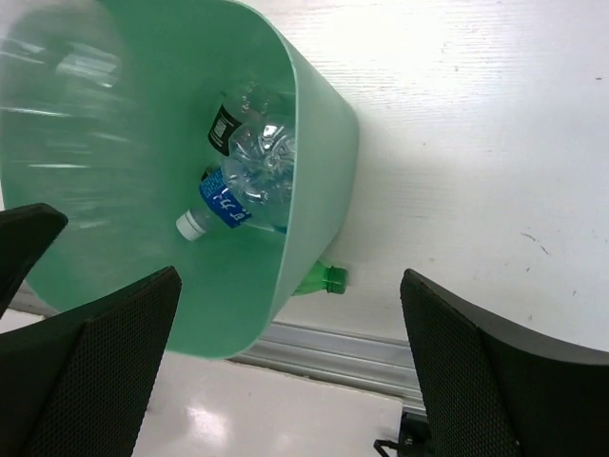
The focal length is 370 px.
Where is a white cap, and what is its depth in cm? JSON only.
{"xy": [191, 230], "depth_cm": 40.3}
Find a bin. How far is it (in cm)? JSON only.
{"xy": [185, 49], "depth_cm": 30.7}
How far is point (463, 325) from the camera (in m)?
0.091
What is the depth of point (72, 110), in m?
0.282
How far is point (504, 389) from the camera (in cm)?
7.2
